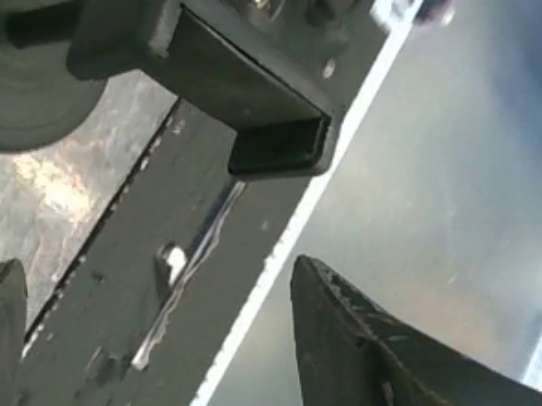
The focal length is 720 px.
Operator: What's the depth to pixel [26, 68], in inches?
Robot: 12.4
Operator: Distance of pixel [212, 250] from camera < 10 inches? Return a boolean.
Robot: false
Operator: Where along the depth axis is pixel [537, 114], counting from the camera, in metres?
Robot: 0.680
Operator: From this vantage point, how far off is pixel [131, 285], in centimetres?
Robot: 39.0
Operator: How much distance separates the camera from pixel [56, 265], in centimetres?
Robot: 35.7
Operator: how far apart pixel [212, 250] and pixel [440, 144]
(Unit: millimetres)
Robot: 237
